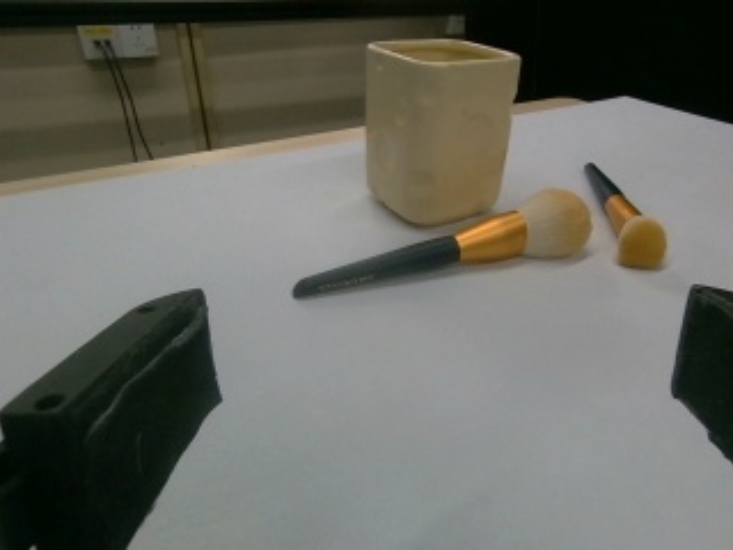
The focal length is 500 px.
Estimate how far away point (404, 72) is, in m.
0.293
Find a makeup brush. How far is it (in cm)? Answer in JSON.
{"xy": [544, 230], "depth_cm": 30.3}
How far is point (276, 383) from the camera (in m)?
0.219
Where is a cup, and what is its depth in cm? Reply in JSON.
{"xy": [443, 83], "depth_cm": 28.7}
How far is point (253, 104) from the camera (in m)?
1.507
